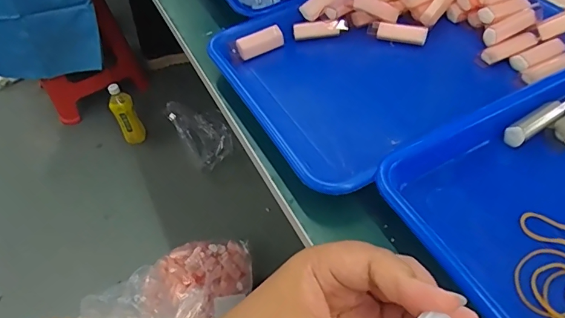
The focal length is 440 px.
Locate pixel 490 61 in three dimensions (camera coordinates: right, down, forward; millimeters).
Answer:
(199, -93, 424)

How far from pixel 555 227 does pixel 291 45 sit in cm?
30.6

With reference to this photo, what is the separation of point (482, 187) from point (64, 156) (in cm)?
152.4

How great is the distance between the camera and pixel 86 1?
1.310 m

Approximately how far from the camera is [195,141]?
4.494 ft

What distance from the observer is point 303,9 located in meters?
0.483

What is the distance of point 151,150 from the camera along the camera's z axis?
1.601m

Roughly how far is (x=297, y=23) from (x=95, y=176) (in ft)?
4.210

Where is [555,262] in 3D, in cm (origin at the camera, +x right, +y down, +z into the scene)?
(18.2, 6.9, 29.6)

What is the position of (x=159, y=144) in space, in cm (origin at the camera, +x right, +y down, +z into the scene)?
(-44.3, -5.3, 159.8)

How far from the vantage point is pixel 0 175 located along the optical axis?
1.467 m

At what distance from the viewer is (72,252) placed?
153.5 cm

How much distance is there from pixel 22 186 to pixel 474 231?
1565 mm

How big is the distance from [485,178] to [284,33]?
0.848 feet

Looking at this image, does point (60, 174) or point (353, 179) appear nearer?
point (353, 179)

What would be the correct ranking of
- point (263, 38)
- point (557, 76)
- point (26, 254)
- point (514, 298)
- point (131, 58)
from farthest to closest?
point (131, 58) → point (26, 254) → point (263, 38) → point (557, 76) → point (514, 298)

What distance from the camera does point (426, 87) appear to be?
44.2 centimetres

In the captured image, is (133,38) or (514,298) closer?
(514,298)

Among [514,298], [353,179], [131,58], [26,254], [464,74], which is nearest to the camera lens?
[514,298]

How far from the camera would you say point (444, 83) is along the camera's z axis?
17.19 inches

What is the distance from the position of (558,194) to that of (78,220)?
60.95 inches

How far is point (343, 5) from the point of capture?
0.468m

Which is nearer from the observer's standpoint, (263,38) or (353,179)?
(353,179)
